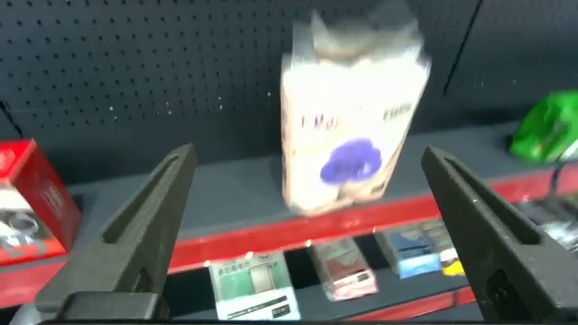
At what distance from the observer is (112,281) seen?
0.071 m

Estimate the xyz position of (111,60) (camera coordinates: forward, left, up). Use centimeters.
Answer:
(49.6, 30.2, 18.1)

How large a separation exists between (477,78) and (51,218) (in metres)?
0.854

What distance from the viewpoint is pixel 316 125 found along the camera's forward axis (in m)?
0.302

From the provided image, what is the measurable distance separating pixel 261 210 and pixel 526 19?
72.9cm

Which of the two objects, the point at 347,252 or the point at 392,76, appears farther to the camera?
the point at 347,252

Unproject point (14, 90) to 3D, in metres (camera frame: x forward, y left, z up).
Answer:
(0.489, 0.460, 0.127)

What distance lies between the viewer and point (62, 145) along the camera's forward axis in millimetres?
504

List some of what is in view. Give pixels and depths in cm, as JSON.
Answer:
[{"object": "toilet-roll pack", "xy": [351, 135], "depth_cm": 31.8}]

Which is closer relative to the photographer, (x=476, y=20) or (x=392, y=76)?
(x=392, y=76)

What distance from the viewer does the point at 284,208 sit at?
1.338 feet

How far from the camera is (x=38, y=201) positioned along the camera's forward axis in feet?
1.000

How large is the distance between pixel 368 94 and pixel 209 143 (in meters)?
0.309

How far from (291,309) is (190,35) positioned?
587 mm

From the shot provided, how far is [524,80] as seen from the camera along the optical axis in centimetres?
75.3

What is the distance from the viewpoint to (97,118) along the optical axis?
543 millimetres

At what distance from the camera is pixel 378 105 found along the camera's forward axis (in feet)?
0.998

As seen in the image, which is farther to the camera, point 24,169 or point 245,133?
point 245,133
